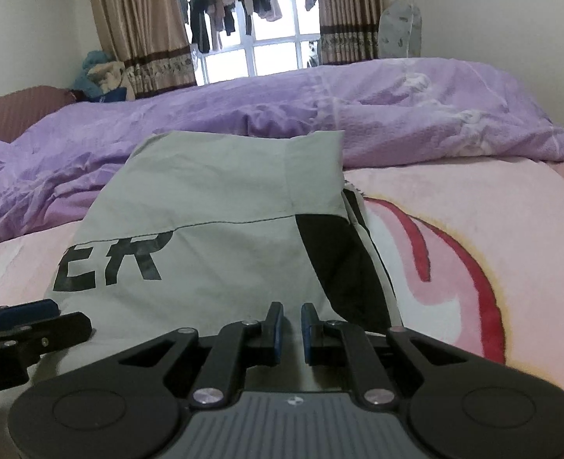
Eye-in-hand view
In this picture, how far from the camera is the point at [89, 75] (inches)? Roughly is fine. 70
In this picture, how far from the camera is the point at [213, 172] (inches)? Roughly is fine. 9
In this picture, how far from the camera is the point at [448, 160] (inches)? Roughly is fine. 14
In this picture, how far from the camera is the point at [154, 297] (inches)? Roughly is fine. 6
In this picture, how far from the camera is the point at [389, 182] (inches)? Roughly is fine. 13
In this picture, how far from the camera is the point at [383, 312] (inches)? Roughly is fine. 5
